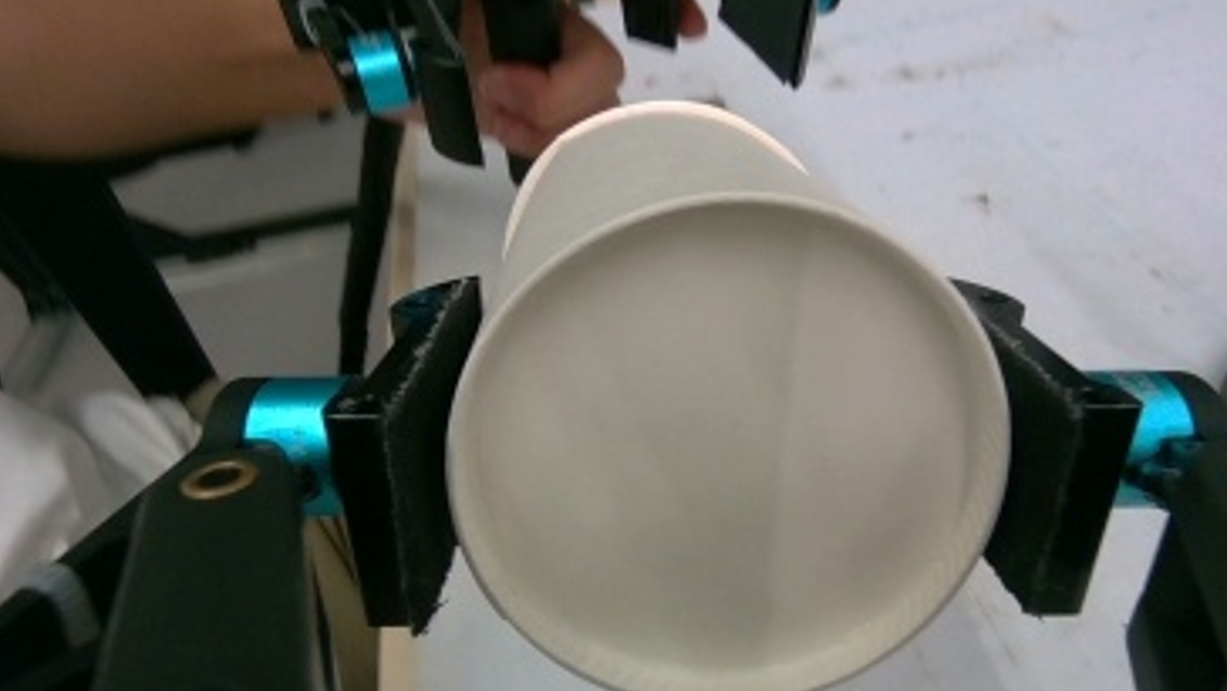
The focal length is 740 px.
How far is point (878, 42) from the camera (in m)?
0.43
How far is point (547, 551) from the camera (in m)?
0.08
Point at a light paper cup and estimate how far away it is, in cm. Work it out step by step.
Pixel: (726, 439)
Edge pixels: (476, 341), (995, 501)
Size in the image = √((995 − 476)² + (501 − 341)²) = 543 px
True size ≈ 5.8 cm
Depth = focal length × true size / size in the image = 740 × 5.8 / 543 = 7.9 cm
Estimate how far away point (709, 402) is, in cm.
7.3
